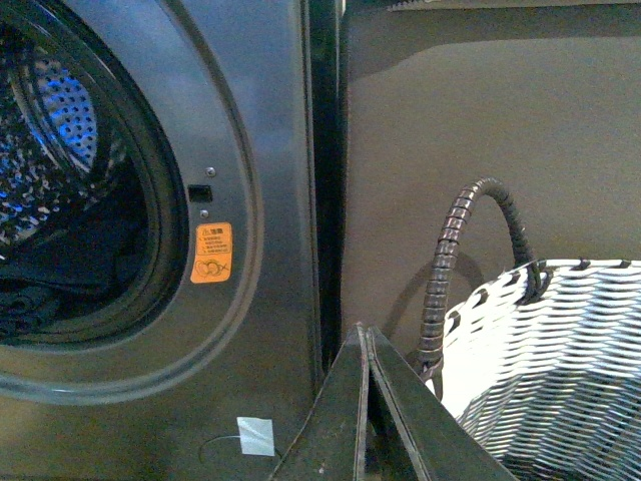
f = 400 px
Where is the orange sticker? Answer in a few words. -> On the grey machine's front
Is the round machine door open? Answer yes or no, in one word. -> Yes
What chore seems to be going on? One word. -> Laundry
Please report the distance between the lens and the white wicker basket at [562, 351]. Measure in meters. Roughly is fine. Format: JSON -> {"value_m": 0.36}
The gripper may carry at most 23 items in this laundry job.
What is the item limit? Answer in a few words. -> 23 items
